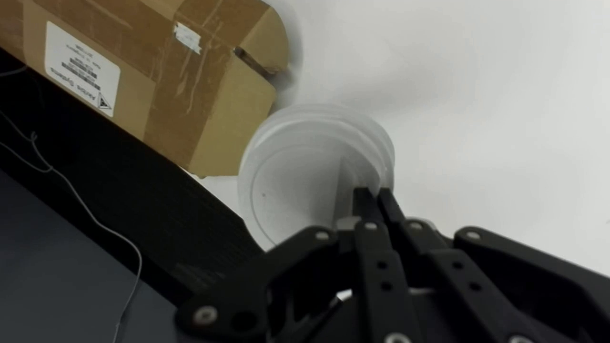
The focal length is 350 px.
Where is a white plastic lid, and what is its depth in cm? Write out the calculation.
Pixel: (318, 154)
Endpoints: (238, 192), (389, 138)
Span in the image = √((389 - 238)² + (192 - 138)²) = 160 px
Actual span ≈ 8.2 cm
Depth = focal length · actual span / span in the image = 350 · 8.2 / 160 = 17.9 cm
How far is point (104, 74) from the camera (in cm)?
28.8
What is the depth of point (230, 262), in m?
1.408
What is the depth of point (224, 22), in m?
0.240
